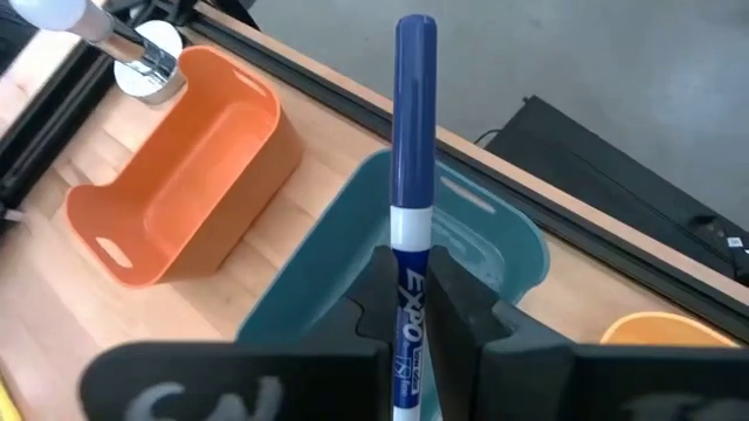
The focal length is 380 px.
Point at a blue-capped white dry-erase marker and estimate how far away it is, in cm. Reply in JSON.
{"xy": [412, 177], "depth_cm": 10.2}
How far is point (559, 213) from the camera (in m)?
0.301
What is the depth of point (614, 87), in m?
1.175
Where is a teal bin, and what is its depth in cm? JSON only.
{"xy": [489, 235], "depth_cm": 30.3}
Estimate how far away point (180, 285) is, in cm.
38.4
